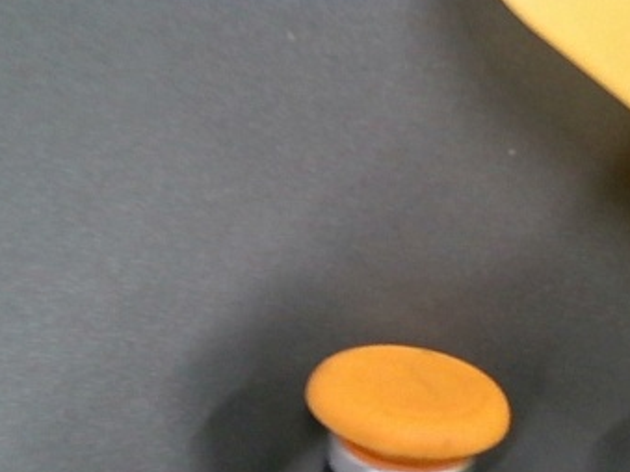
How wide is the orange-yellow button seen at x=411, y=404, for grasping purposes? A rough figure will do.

37 millimeters

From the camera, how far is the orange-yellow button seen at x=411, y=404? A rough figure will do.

132 millimeters

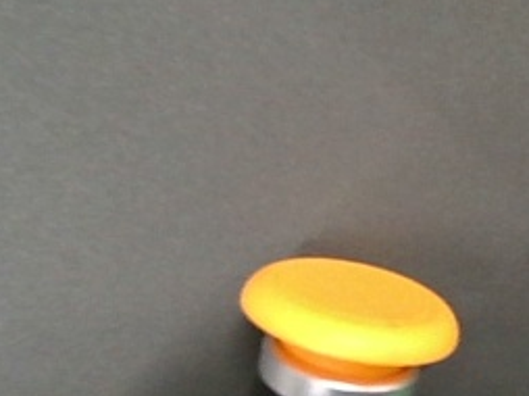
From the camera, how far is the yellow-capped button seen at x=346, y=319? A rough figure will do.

134 millimeters

